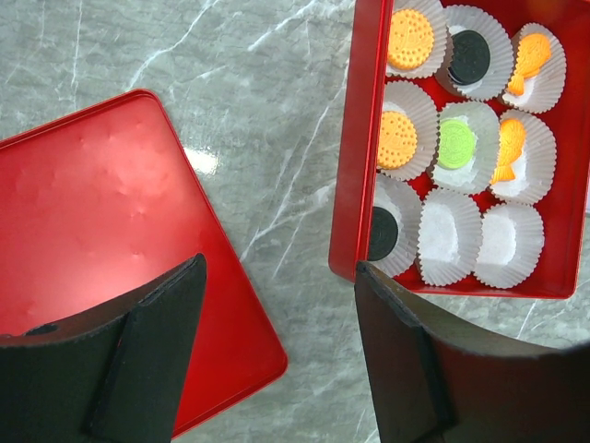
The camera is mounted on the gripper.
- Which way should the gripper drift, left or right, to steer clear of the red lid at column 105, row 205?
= right
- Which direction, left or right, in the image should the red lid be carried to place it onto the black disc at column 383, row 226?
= right
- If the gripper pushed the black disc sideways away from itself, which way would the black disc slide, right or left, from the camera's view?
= right
